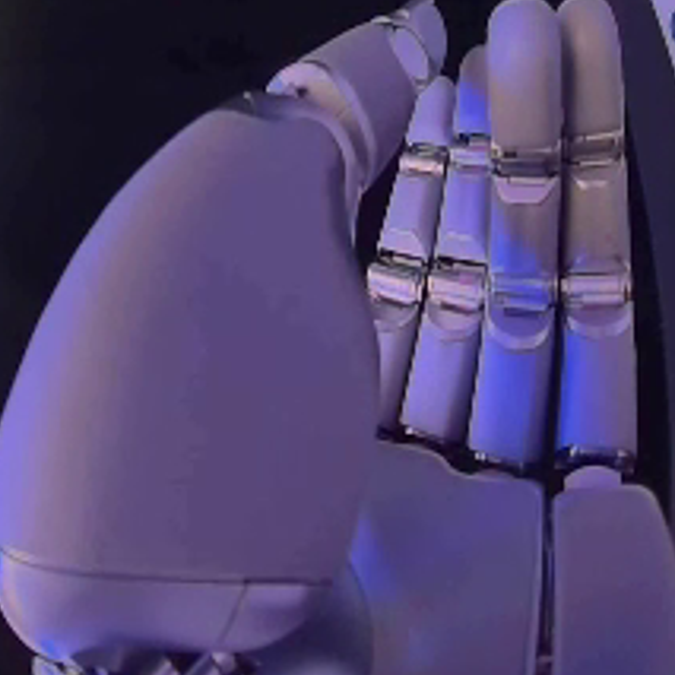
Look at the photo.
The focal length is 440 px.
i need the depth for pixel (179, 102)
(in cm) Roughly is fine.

Roughly 74 cm from the viewpoint.

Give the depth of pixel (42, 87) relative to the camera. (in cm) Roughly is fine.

Close to 84 cm.

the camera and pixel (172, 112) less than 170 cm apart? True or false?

True.

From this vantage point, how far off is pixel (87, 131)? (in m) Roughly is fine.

Roughly 0.79 m.

